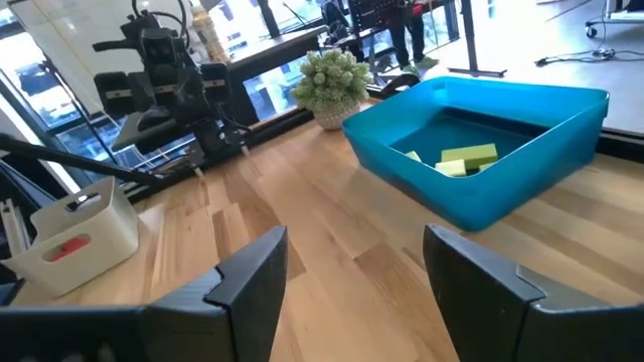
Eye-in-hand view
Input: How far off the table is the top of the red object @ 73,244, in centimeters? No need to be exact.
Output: 6
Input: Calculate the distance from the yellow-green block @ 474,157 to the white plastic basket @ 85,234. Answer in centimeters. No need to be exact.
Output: 51
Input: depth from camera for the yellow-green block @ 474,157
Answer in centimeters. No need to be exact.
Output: 38
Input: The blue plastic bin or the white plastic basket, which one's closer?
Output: blue plastic bin
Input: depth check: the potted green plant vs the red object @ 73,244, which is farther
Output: potted green plant
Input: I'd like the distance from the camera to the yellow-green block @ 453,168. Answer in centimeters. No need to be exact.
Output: 35
